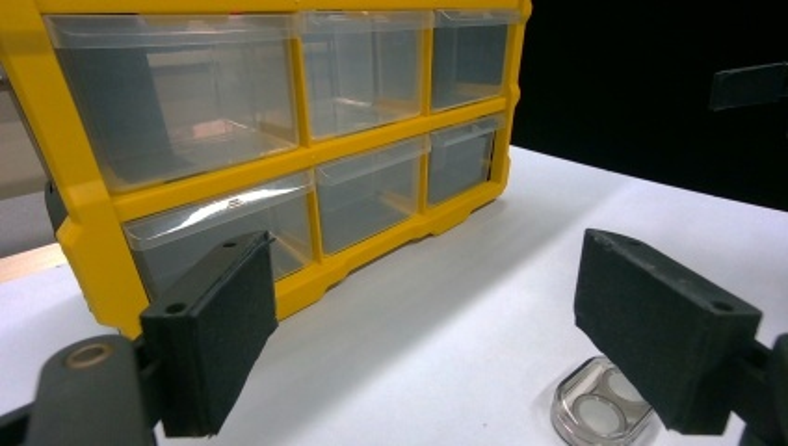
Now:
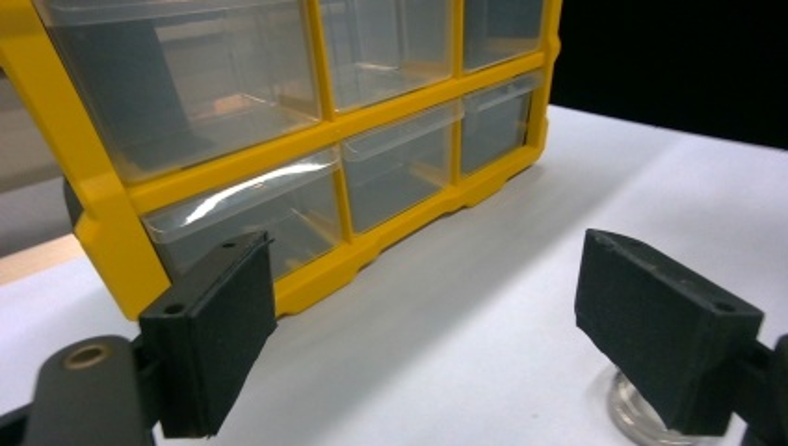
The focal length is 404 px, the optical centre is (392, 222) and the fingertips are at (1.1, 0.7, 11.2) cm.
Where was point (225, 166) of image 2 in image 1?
[205, 182]
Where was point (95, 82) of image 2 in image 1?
[93, 99]
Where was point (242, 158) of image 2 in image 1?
[222, 176]
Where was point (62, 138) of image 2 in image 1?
[56, 146]
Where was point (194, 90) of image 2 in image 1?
[177, 114]
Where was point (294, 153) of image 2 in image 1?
[271, 174]
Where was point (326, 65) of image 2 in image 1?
[305, 98]
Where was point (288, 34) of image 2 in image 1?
[272, 68]
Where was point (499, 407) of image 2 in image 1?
[451, 417]
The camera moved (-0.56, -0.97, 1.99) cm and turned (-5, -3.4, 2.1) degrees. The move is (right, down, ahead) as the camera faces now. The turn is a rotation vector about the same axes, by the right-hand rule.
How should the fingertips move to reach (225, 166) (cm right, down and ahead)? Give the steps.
In image 1: (205, 182)
Lens distortion: small
With the camera's turn undone = (205, 182) rotated by (5, 3.4, -2.1) degrees = (229, 154)
Parallax in y = 154 - 166 = -12 px
Pixels from centre = 154 - 222 = -68 px
Depth = (focal length * move down - pixels from centre * move ahead) / parallax = (404 * (-0.97) - (-68) * 1.99) / (-12) = (-391.88 - (-135.32)) / (-12) = -256.56 / (-12) = 21.4 cm
Right of the camera = (x - centre x) * depth / focal length = (225 - 392) * 21.4 / 404 = -8.8 cm
Down from the camera = (y - centre y) * depth / focal length = (166 - 222) * 21.4 / 404 = -3.0 cm
Offset = (right, down, depth) - fingertips = (-8.8, -3.0, 21.4) - (1.1, 0.7, 11.2) = (-9.9, -3.7, 10.2) cm
Is that point where the fingertips would close? no
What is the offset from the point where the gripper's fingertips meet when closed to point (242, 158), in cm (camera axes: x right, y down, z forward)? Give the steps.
In image 1: (222, 176)
Lens distortion: small
With the camera's turn undone = (222, 176) rotated by (5, 3.4, -2.1) degrees = (245, 147)
Parallax in y = 147 - 158 = -11 px
Pixels from centre = 147 - 222 = -75 px
Depth = (focal length * move down - pixels from centre * move ahead) / parallax = (404 * (-0.97) - (-75) * 1.99) / (-11) = (-391.88 - (-149.25)) / (-11) = -242.63 / (-11) = 22.1 cm
Right of the camera = (x - centre x) * depth / focal length = (242 - 392) * 22.1 / 404 = -8.2 cm
Down from the camera = (y - centre y) * depth / focal length = (158 - 222) * 22.1 / 404 = -3.5 cm
Offset = (right, down, depth) - fingertips = (-8.2, -3.5, 22.1) - (1.1, 0.7, 11.2) = (-9.3, -4.2, 10.9) cm
Is that point where the fingertips would close? no
